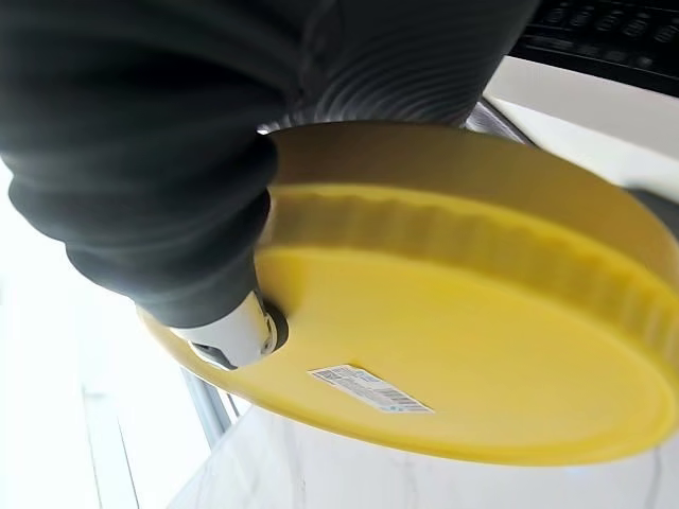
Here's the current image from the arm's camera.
depth reading for the spot at pixel (606, 305) (millimetres) = 82
Distance (the spot at pixel (485, 198), the spot at pixel (628, 83)) (millimetres) = 279
closer to viewer the spot at pixel (490, 87) vs the spot at pixel (459, 55) = spot at pixel (459, 55)
camera range to the spot at pixel (319, 247) (millimetres) = 81
nearest to cam (the spot at pixel (628, 83)|the spot at pixel (485, 198)) = spot at pixel (485, 198)
the spot at pixel (361, 99) camera range (millimetres) = 97
the spot at pixel (361, 99) to the spot at pixel (490, 87) dist (millimetres) = 275
